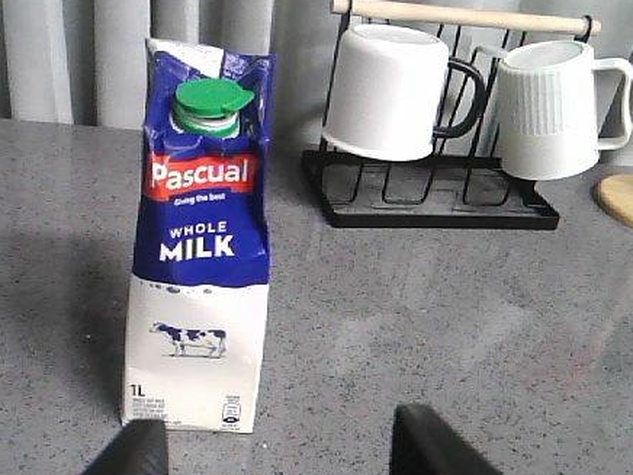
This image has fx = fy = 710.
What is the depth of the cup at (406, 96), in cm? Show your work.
Real size ≈ 12.4 cm
Endpoints: (333, 82), (481, 111)
Size in pixels = √((481 - 333)² + (111 - 82)²) = 151 px
Distance from the camera = focal length × real size / size in pixels = 710 × 12.4 / 151 = 58.3 cm
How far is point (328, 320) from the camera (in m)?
0.512
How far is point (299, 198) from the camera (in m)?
0.660
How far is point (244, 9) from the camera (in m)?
0.703
